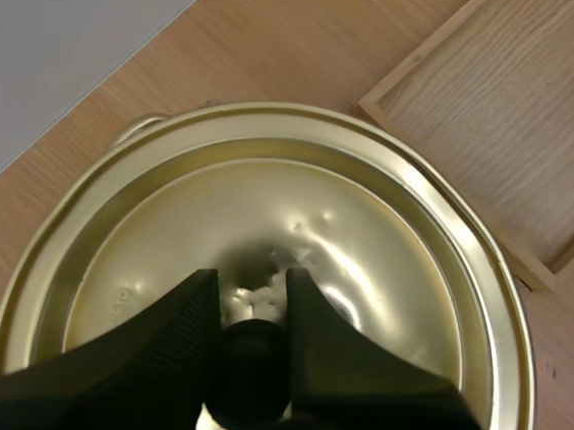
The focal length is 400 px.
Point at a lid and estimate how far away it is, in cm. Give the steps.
Location: (271, 188)
Edges: (39, 228), (511, 280)
Span in pixels = √((511 − 39)² + (280 − 228)²) = 475 px
Physical span ≈ 15.5 cm
Distance = focal length × physical span / span in pixels = 400 × 15.5 / 475 = 13.1 cm
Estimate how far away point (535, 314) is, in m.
0.24
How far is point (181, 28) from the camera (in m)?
0.29
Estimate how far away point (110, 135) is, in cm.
28.3
